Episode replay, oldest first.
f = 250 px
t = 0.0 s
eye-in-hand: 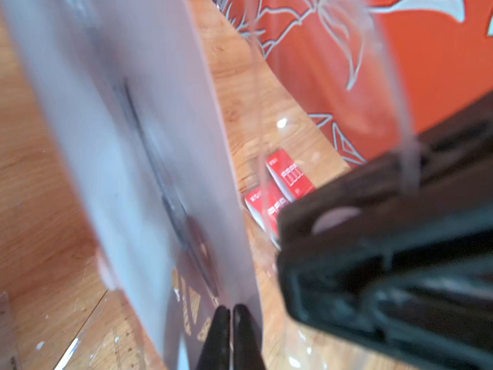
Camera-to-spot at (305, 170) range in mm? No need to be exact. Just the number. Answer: 405
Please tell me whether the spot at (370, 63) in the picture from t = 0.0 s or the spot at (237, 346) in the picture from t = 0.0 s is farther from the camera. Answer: spot at (370, 63) in the picture from t = 0.0 s
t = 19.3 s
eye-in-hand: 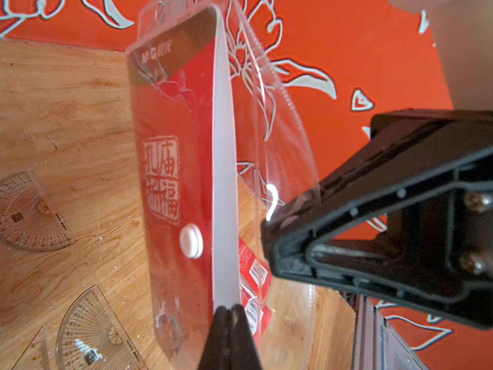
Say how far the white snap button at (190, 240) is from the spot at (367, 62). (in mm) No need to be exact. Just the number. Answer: 479
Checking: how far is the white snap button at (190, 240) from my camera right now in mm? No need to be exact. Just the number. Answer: 104
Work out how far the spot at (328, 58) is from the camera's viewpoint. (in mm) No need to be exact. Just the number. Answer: 479
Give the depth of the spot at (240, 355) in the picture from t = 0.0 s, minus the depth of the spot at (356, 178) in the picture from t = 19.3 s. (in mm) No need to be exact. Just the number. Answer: -30
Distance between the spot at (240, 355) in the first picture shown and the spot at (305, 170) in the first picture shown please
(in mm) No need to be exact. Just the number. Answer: 350
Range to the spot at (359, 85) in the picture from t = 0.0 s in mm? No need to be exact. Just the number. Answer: 490
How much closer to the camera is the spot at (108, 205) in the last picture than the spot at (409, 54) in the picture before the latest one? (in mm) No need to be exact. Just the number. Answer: 114
